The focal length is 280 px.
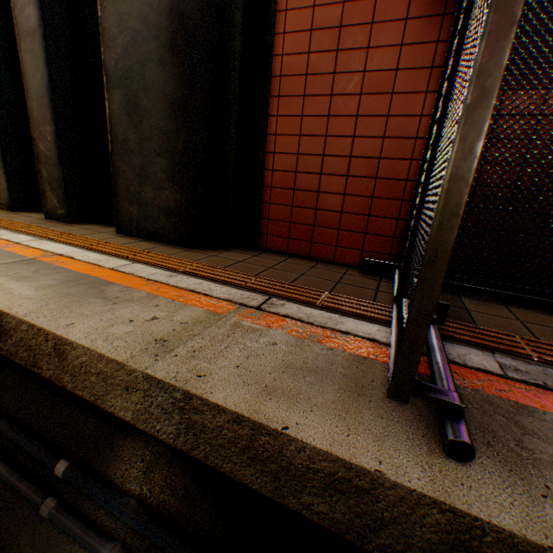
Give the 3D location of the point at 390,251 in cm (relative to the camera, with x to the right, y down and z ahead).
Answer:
(121, -26, 294)

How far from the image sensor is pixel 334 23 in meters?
2.64

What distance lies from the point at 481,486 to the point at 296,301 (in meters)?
1.35

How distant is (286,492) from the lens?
1.01 meters

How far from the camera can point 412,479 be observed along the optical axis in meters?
0.83

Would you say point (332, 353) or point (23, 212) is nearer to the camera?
point (332, 353)

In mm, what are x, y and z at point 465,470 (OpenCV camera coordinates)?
(594, 610, 870)

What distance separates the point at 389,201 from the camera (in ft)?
9.26

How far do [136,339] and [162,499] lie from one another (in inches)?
29.3

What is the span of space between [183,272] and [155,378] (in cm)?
136

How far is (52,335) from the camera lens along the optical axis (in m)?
1.40

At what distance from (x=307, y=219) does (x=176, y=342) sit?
7.34 ft

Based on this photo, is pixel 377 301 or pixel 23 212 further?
pixel 23 212

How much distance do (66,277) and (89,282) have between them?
0.68 feet

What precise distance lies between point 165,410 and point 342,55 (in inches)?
129

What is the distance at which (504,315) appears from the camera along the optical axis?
2146mm

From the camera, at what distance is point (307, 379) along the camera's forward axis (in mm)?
1217

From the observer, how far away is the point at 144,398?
1217 mm

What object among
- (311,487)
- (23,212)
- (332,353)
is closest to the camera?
(311,487)

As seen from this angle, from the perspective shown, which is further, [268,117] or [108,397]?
[268,117]

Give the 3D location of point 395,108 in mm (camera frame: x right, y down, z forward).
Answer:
(1121, -1586, 2609)

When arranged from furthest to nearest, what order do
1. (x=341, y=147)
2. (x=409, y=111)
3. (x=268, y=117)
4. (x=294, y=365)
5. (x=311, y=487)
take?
(x=268, y=117)
(x=341, y=147)
(x=409, y=111)
(x=294, y=365)
(x=311, y=487)

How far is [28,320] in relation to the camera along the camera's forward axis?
4.81 ft
